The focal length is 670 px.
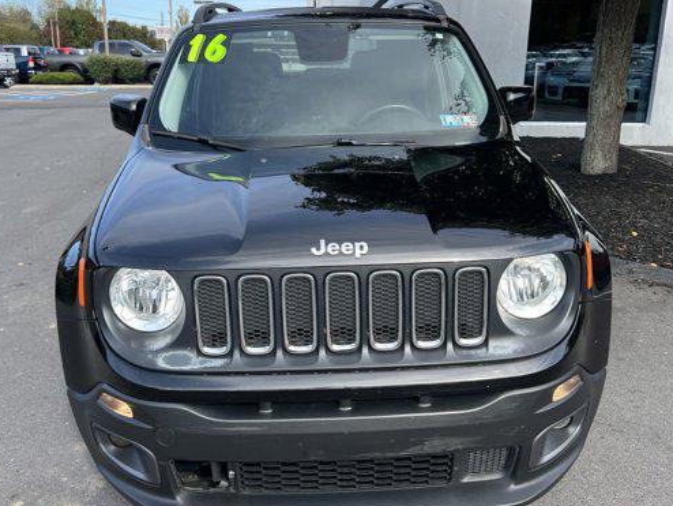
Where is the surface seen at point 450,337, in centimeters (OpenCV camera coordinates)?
(35, 26, 207)

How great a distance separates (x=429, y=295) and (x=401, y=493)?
63 centimetres

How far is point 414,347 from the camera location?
2071 mm

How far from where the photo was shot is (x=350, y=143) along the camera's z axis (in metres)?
2.95

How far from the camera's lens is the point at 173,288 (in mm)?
2057

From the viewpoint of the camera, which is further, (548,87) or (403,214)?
(548,87)

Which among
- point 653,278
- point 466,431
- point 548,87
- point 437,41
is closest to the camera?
point 466,431

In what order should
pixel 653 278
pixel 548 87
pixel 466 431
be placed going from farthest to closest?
pixel 548 87
pixel 653 278
pixel 466 431

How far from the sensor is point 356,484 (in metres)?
2.12

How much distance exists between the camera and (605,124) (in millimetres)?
7198

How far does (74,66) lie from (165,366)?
3793 cm

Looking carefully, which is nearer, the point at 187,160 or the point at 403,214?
the point at 403,214

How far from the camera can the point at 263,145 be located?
9.72ft

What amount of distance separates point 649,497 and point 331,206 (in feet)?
5.68

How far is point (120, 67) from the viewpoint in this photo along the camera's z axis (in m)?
31.8

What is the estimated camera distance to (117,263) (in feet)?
6.76

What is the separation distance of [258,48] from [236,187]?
1.30 meters

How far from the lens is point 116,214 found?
2328 mm

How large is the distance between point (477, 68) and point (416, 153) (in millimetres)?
954

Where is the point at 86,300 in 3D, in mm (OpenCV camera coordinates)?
(-787, 150, 2108)

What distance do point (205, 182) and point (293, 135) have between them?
2.17ft

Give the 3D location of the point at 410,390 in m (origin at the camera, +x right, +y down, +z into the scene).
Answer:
(0.22, 0.41, 2.00)
